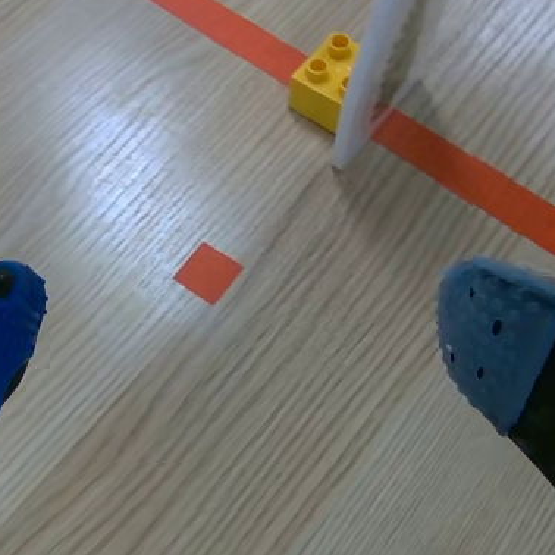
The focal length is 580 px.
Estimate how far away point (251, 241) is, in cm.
23.0
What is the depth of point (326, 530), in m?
0.190
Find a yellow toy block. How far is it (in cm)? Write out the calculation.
Position in the image: (319, 81)
Edges: (309, 118), (333, 33)
Apparent size = √((333 - 309)² + (118 - 33)²) = 88 px
True size ≈ 3.6 cm
Distance = focal length × true size / apparent size = 580 × 3.6 / 88 = 23.7 cm
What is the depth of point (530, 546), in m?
0.185
